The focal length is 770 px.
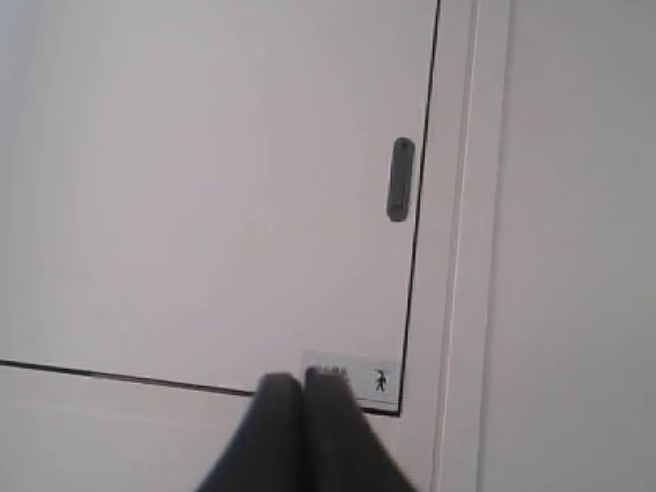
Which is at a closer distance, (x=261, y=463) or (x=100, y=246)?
(x=261, y=463)

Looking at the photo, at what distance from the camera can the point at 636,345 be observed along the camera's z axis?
959 mm

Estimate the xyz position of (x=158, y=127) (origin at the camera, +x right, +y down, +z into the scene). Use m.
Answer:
(-0.212, -0.149, 0.950)

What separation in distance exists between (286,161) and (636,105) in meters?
0.451

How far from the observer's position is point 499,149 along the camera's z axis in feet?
3.197

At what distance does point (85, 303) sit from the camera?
3.037ft

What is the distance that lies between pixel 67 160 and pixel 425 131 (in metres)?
0.448

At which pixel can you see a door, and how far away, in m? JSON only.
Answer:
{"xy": [171, 117], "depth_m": 0.952}

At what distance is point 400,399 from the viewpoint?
0.927m

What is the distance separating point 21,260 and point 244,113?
328mm

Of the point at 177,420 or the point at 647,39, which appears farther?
the point at 647,39

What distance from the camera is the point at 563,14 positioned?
3.314 feet

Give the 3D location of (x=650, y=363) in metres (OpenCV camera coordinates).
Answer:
(0.387, 0.140, 0.957)

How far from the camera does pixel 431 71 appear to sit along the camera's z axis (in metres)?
0.985

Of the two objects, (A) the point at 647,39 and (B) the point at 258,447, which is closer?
(B) the point at 258,447

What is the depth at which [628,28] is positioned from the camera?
101.4cm

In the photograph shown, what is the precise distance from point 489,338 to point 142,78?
21.13 inches

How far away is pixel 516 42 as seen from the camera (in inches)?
39.39
